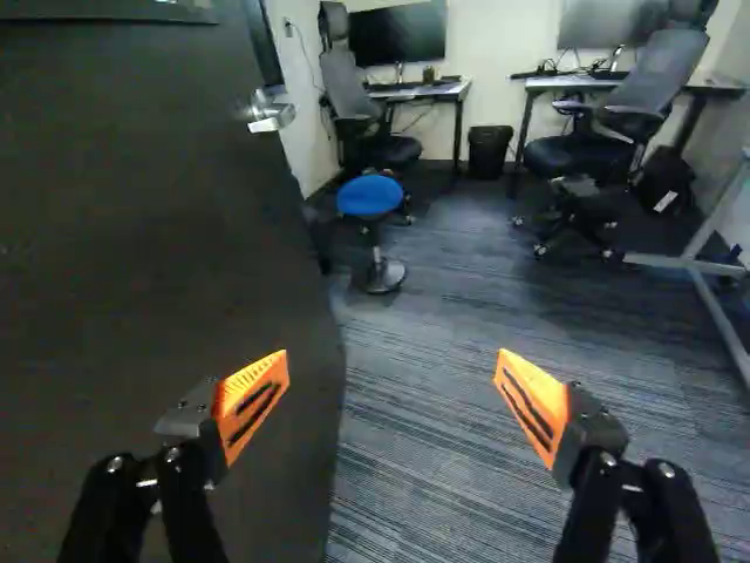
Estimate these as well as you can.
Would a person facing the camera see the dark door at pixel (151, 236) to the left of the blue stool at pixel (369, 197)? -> no
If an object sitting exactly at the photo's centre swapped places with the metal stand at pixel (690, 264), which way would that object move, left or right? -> right
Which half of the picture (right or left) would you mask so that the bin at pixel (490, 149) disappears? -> right
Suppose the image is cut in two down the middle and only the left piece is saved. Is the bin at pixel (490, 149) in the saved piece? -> no
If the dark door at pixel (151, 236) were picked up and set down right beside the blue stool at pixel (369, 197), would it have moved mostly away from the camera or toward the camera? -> away from the camera
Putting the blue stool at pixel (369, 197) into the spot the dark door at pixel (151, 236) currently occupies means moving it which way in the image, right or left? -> left
